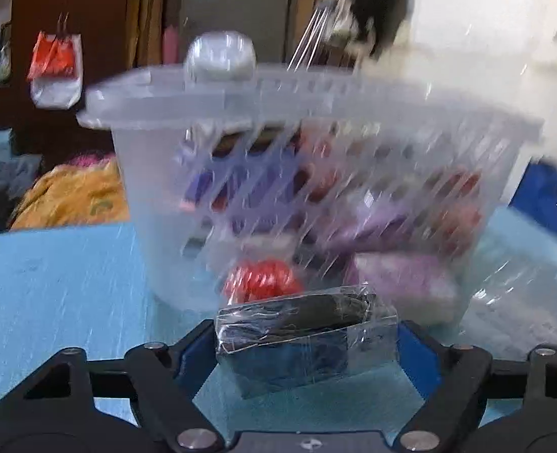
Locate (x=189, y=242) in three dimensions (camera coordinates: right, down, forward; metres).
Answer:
(-0.048, 0.009, 0.198)

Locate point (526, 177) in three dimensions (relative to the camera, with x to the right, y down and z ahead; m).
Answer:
(0.485, -0.102, 0.623)

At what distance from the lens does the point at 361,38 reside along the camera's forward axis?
4.091 feet

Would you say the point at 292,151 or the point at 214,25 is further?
the point at 214,25

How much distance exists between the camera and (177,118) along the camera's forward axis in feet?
0.505

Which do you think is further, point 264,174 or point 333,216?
point 333,216

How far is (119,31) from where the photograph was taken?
6.113ft

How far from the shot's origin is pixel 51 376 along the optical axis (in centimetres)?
7.7

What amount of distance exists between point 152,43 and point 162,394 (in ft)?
8.591

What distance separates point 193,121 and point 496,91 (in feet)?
2.995

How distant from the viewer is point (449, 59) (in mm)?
950

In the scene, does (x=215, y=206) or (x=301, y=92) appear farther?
(x=215, y=206)

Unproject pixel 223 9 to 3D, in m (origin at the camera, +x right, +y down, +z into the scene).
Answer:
(-0.392, -1.462, 2.234)

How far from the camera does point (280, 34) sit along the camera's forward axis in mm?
2433

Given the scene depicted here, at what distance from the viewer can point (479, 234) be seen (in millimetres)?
243

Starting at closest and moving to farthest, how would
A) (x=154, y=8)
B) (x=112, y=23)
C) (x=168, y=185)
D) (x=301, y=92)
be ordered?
(x=301, y=92)
(x=168, y=185)
(x=112, y=23)
(x=154, y=8)

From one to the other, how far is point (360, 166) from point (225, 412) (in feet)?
0.457

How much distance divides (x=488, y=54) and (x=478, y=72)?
6.2 cm

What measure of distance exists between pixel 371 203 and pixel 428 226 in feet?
0.163

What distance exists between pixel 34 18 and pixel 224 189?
7.832 feet

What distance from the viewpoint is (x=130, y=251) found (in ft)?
0.908

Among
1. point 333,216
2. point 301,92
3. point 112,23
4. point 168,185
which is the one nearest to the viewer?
point 301,92

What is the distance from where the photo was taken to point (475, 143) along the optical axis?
19.6 centimetres
